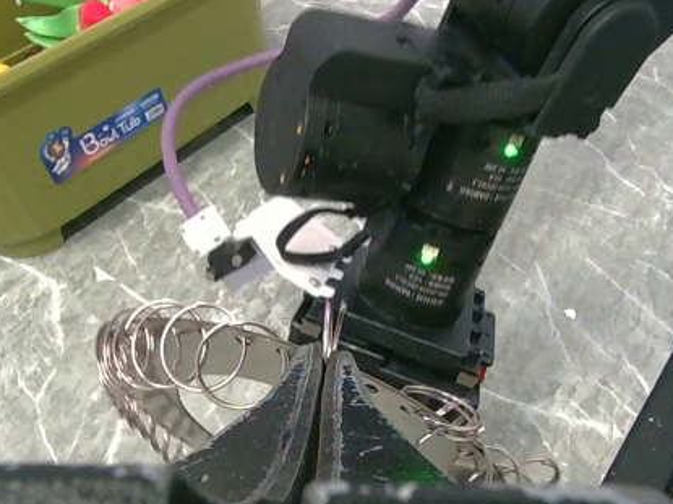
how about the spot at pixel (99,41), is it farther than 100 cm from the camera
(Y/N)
N

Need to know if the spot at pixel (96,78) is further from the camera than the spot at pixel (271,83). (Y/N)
Y

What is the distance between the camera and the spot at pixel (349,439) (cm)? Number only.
8.9

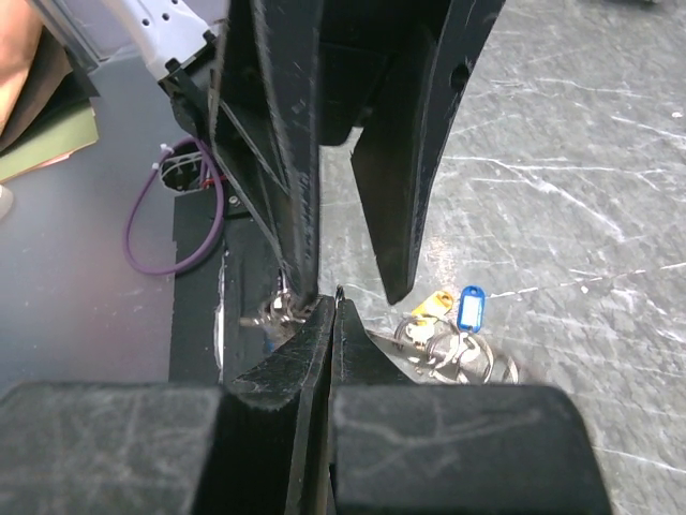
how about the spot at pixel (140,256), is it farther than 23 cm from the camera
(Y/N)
Y

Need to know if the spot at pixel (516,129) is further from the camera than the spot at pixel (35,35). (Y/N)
N

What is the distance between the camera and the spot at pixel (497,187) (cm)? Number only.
46.5

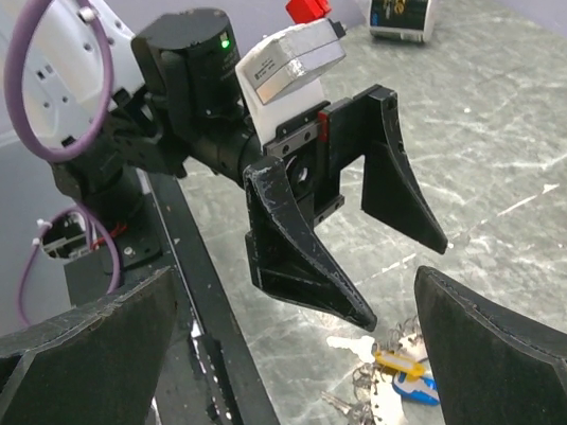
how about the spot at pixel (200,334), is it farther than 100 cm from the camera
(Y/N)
N

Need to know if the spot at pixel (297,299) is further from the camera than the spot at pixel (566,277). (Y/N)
N

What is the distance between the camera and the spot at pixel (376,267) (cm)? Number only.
46.7

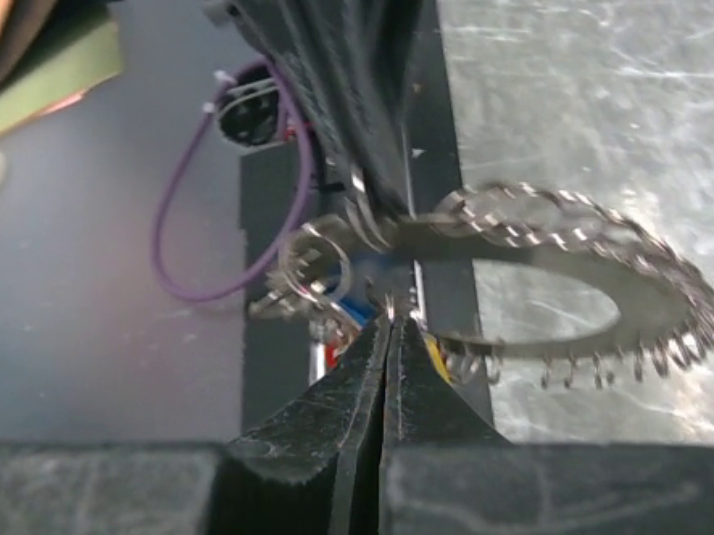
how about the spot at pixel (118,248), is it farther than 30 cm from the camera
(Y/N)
Y

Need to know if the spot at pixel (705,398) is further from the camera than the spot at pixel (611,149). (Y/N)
N

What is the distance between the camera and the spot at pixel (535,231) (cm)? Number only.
15.6

